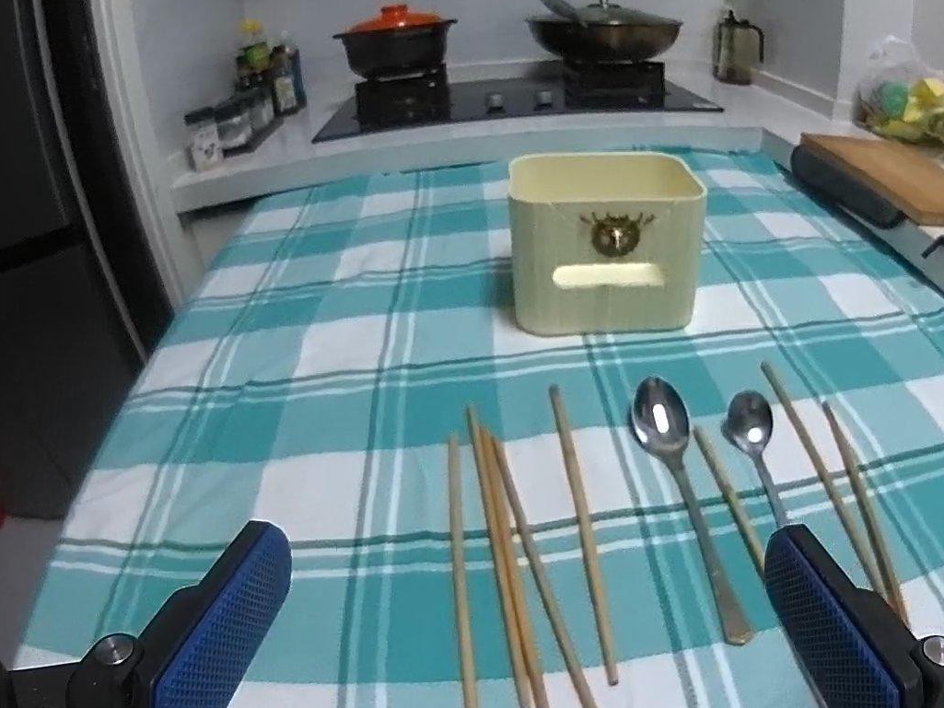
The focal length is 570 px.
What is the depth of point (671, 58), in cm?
129.3
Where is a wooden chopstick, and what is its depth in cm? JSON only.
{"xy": [556, 402], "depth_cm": 41.3}
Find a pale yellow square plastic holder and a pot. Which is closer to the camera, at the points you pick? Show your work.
Pale yellow square plastic holder: at (608, 228), depth ≈ 42.5 cm
Pot: at (608, 33), depth ≈ 90.5 cm
Compare the depths: 42.5 < 90.5
Answer: pale yellow square plastic holder
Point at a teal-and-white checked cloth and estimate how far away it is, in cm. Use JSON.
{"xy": [310, 382], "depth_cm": 45.3}
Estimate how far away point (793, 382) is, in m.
0.422
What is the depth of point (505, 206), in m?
0.716
